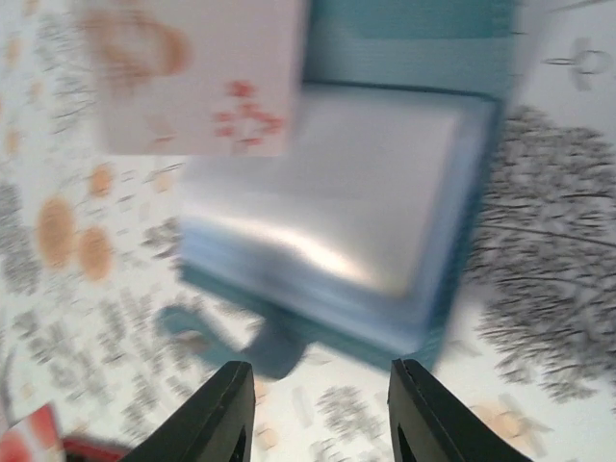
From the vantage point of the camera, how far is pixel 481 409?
0.12 m

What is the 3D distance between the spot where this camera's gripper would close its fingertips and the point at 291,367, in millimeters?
57

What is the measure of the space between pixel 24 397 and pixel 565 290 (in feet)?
0.99

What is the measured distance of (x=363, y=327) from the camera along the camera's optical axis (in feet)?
0.40

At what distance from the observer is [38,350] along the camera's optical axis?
0.820ft

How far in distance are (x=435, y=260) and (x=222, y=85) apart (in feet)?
0.24

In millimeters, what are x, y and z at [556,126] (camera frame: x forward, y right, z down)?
(106, 65, -27)

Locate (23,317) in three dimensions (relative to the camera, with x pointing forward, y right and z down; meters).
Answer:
(0.260, -0.177, 0.054)

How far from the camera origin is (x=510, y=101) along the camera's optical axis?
4.39 inches

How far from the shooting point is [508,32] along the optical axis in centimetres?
11.2

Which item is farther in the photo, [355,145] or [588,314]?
[355,145]

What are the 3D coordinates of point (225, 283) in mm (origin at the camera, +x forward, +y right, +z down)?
(154, -30, 19)

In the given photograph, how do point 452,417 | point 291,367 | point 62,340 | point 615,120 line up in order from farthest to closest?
1. point 62,340
2. point 291,367
3. point 615,120
4. point 452,417

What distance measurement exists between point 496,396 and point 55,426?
24.4 cm

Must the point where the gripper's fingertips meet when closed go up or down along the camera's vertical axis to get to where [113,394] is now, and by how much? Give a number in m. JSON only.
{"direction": "down", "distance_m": 0.048}

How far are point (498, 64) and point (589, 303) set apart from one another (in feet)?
0.22

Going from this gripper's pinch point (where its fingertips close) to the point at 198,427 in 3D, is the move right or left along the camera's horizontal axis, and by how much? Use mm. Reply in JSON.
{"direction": "left", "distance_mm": 21}

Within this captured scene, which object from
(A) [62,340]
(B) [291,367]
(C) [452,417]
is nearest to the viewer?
(C) [452,417]

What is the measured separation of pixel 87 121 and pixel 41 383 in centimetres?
15.7

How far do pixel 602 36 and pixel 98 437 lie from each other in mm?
267

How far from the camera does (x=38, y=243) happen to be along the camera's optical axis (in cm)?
25.0

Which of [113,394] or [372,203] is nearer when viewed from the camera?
[372,203]

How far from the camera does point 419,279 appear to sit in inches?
4.43

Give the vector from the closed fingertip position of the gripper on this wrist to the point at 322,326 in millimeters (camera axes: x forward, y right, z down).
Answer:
(36, 0, -4)

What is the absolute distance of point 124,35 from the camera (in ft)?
0.32

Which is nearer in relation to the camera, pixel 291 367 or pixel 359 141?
pixel 359 141

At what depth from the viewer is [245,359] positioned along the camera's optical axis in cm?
15.8
